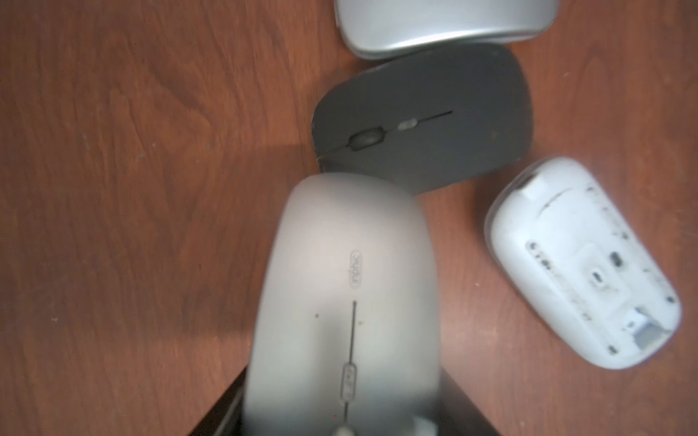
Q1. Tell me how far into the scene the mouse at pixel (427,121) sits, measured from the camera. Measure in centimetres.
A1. Approximately 10.5 cm.

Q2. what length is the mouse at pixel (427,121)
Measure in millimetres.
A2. Roughly 105 mm at its longest.

